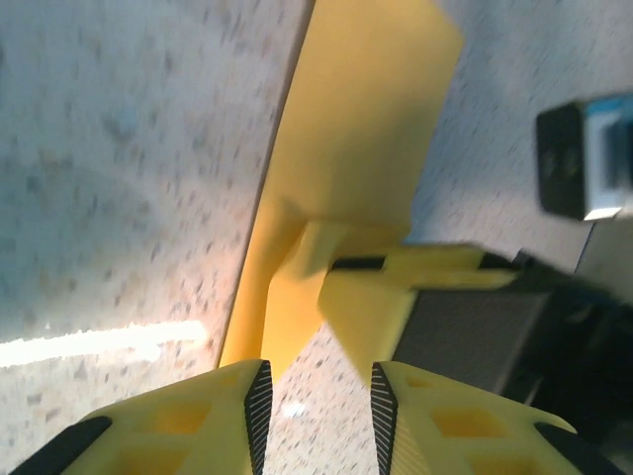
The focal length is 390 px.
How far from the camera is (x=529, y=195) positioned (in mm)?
326

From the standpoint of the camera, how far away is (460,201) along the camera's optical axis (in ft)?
0.782

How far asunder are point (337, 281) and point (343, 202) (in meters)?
0.039

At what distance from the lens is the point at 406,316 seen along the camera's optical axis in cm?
11.3

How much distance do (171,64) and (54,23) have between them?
2.6 cm

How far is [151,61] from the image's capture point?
9.6 cm

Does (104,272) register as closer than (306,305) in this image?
Yes

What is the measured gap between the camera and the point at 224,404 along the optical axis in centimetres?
6.8

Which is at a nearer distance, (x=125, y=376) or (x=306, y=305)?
(x=125, y=376)

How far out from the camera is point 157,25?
0.095 meters

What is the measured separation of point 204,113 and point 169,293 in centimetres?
5.6

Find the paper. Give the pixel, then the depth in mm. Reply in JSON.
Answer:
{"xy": [356, 129], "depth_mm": 155}

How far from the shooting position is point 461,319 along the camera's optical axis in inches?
4.33

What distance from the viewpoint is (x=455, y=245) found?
170mm

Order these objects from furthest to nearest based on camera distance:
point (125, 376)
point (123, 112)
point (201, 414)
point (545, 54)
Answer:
point (545, 54)
point (125, 376)
point (123, 112)
point (201, 414)

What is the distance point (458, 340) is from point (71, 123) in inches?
4.53

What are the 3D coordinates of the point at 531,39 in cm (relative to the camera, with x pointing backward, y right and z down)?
(-23.8, 13.4, -12.4)

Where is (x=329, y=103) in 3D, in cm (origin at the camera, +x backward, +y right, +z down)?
(-14.1, 0.5, -4.9)
